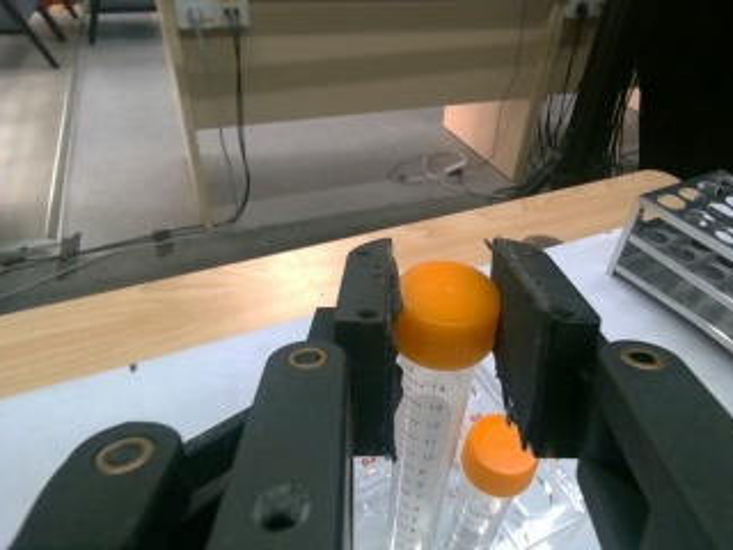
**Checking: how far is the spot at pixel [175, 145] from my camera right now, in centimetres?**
206 centimetres

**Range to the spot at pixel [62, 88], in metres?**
2.51 metres

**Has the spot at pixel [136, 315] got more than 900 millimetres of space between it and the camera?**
No

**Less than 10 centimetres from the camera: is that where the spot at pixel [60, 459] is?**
No

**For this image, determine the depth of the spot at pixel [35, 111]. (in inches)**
89 inches

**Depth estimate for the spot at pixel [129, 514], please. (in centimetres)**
5 centimetres

